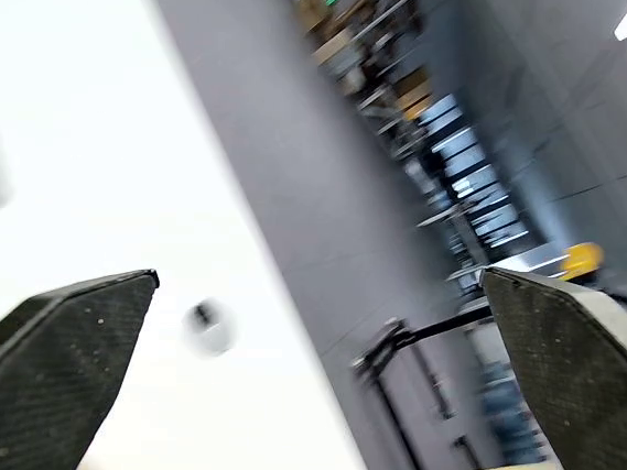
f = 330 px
Query: How far away from the viewer does pixel (64,263) sit, in mm?
Result: 232 millimeters
Query: Can you tell me whether pixel (158,217) or pixel (131,459) is closer to the camera?
Result: pixel (131,459)
Query: Who's farther from the camera here, pixel (553,383) or pixel (54,2)?
Result: pixel (54,2)
Query: Answer this for the image: pixel (151,82) closer to the camera than pixel (195,320)? Yes or no?
Result: no
